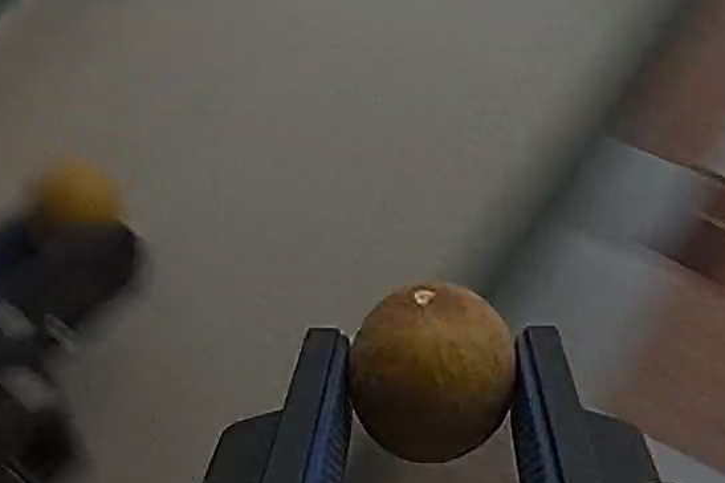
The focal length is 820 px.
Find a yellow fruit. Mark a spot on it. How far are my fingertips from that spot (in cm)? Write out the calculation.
Where the fingertips would meet: pixel (432, 377), depth ≈ 12.9 cm
Yellow fruit: pixel (435, 349), depth ≈ 10.5 cm
Forward = object depth − fingertip depth = 10.5 − 12.9 = -2.4 cm
Right of the fingertips ≈ 0.0 cm
Down from the fingertips ≈ -1.1 cm
Distance = √(forward² + right² + down²) = √((-2.4)² + 0.0² + (-1.1)²) = 2.6 cm
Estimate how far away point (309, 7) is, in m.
0.257
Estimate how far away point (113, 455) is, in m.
0.195
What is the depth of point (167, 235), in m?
0.226
